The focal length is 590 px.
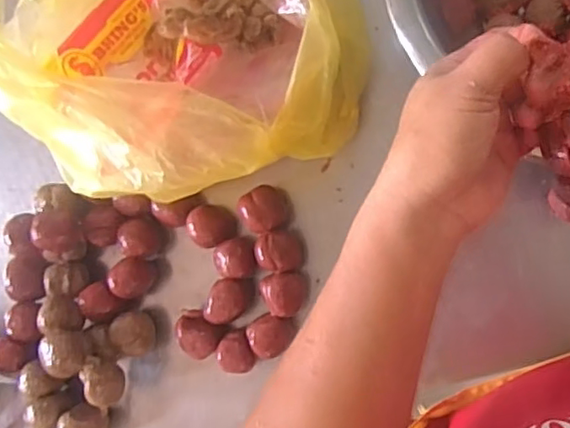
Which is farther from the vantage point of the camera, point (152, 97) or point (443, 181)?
point (152, 97)

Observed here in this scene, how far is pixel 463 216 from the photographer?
0.962ft

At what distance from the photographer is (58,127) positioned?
408 mm

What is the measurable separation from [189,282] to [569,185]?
327 mm

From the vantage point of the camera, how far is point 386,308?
0.297 meters

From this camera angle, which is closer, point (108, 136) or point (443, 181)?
point (443, 181)

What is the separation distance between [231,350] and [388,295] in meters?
0.212

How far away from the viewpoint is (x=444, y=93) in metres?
0.279

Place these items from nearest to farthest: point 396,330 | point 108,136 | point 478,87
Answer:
point 478,87 → point 396,330 → point 108,136

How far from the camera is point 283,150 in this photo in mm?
408

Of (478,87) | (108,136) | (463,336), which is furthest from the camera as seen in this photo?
(463,336)

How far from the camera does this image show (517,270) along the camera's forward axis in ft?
1.468

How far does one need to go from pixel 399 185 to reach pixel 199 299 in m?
0.277

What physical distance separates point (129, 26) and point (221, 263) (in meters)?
0.189

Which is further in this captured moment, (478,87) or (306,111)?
(306,111)

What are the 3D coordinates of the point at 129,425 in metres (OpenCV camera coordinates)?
(-0.129, 0.180, 0.535)

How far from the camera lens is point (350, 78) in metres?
0.443

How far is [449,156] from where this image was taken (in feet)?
0.902

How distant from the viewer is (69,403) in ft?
1.717

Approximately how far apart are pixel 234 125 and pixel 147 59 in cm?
8.8

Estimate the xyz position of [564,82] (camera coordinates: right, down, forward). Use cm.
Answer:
(13.7, -6.5, 27.3)

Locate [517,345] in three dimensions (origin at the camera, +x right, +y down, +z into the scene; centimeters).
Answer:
(19.2, 10.7, 46.8)

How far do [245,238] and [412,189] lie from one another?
224mm
